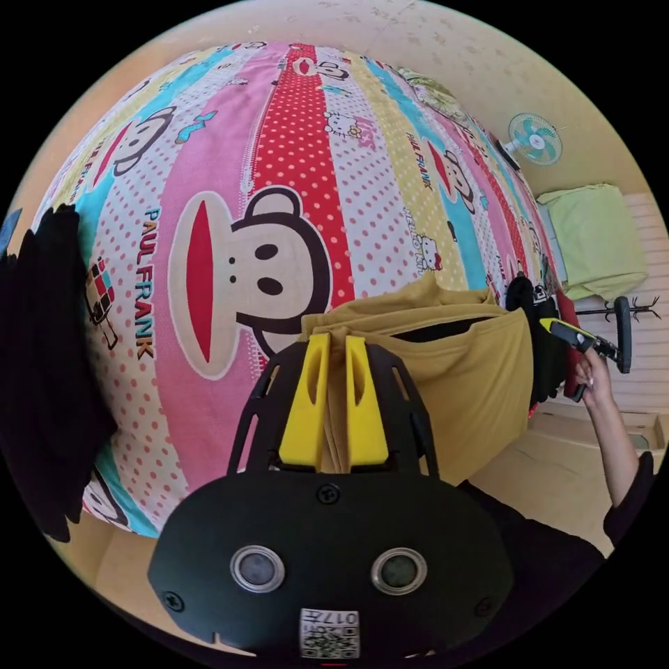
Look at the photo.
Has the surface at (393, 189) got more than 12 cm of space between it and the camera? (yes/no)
yes
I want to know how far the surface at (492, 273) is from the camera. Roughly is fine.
Around 35 cm.
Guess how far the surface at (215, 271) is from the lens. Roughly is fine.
17 cm or so.
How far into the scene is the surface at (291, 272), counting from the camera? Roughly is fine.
Maybe 20 cm.
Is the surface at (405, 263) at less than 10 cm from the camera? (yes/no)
no
